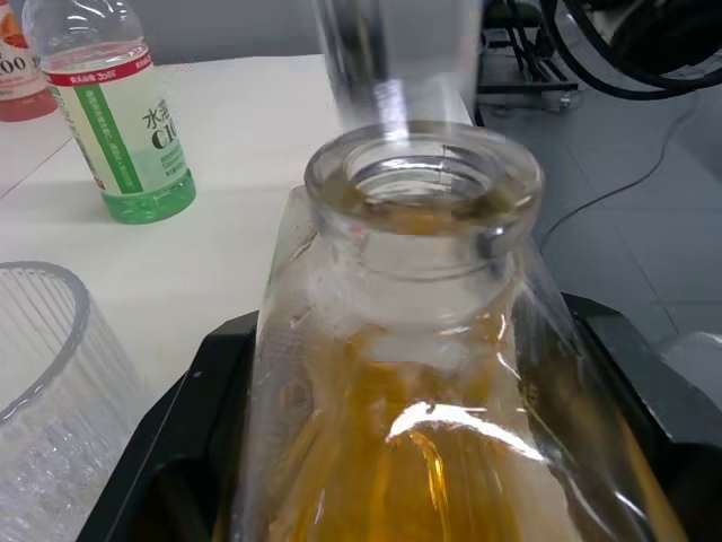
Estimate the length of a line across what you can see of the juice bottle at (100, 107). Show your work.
Real span ≈ 6.1 cm
Edge pixels: (67, 120), (161, 85)
Apparent span = √((161 − 67)² + (120 − 85)²) = 100 px
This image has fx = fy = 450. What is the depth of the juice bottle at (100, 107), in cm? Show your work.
Depth = focal length × real span / apparent span = 450 × 6.1 / 100 = 27.4 cm
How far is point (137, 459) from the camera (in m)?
0.06
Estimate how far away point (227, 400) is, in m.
0.06
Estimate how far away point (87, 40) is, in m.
0.25
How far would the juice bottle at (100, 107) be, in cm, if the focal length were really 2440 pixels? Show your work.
Depth = focal length × real span / apparent span = 2440 × 6.1 / 100 = 148.8 cm
